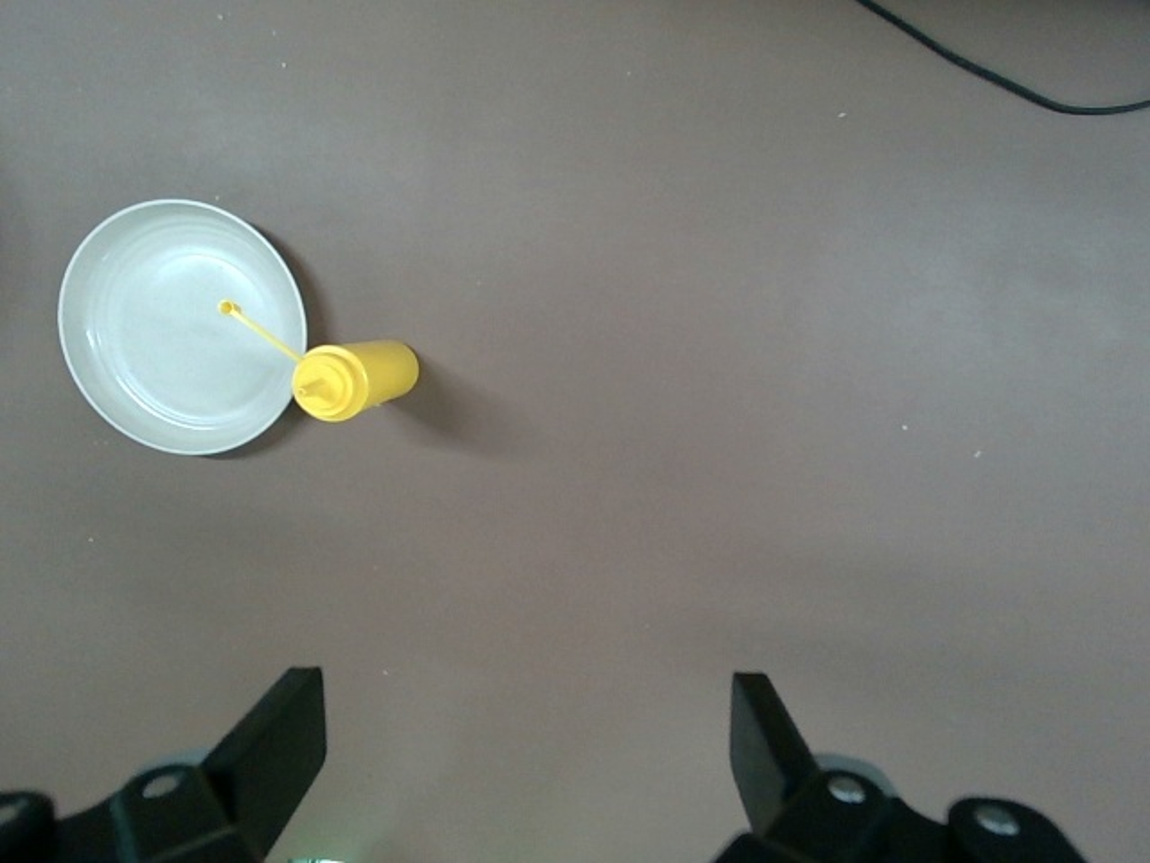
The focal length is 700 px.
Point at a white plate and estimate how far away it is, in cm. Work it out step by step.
Position in the image: (169, 369)
Edges: (145, 443), (215, 209)
Span in the image = √((215 - 145)² + (443 - 209)²) = 244 px
True span ≈ 19.6 cm
Depth = focal length · true span / span in the image = 700 · 19.6 / 244 = 56.2 cm
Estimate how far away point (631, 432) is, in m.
0.56
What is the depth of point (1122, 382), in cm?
54.7
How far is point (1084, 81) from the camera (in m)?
0.52
